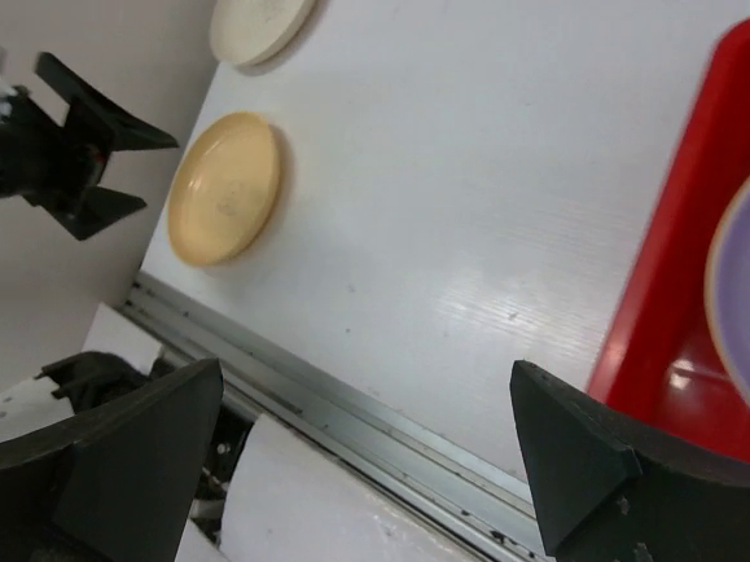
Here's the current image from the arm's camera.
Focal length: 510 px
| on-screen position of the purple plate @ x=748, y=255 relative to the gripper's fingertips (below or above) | above |
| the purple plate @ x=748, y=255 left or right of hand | right |
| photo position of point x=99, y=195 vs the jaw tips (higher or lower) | higher |
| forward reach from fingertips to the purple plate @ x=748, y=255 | 112 mm |
